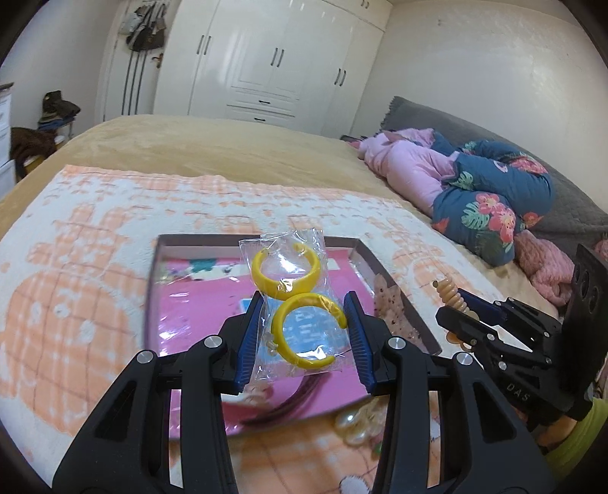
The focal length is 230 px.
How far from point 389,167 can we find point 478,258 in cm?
52.5

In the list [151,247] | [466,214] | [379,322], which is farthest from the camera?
[466,214]

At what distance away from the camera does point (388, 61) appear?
200.6 cm

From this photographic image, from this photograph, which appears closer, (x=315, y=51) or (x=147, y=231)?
(x=147, y=231)

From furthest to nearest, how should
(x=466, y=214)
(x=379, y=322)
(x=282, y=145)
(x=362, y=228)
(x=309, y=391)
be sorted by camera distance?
1. (x=282, y=145)
2. (x=466, y=214)
3. (x=362, y=228)
4. (x=309, y=391)
5. (x=379, y=322)

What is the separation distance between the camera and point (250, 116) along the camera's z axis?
2.231 m

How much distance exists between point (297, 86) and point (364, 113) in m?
0.893

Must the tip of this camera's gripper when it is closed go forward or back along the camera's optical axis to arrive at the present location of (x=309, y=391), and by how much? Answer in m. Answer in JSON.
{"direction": "forward", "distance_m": 0.040}

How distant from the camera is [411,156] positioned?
2.753 ft

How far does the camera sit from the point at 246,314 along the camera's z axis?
98mm

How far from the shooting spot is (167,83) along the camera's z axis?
5.377ft

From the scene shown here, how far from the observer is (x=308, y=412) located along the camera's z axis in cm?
17.2

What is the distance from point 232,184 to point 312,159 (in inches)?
21.89

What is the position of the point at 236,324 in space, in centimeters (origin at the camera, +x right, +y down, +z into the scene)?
(-2.8, 3.4, 9.1)

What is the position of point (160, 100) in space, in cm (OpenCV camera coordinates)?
(-144.3, -143.4, 172.1)

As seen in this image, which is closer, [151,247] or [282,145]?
[151,247]

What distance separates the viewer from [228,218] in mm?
383

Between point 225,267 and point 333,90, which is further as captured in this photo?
point 333,90

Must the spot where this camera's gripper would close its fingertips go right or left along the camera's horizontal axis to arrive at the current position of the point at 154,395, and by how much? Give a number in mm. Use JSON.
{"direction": "left", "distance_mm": 46}

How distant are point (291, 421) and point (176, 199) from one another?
39.2 cm

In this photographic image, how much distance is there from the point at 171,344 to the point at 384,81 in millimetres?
2964

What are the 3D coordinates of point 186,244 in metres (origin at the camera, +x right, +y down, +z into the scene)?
(-0.146, 0.002, 0.268)

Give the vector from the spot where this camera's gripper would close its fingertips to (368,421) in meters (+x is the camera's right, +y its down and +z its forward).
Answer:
(0.056, 0.121, 0.023)

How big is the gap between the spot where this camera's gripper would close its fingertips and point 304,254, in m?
0.028

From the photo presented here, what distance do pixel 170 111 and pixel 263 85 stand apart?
3.335 feet

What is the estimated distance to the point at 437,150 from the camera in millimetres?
1300

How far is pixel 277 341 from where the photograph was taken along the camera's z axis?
0.098 metres
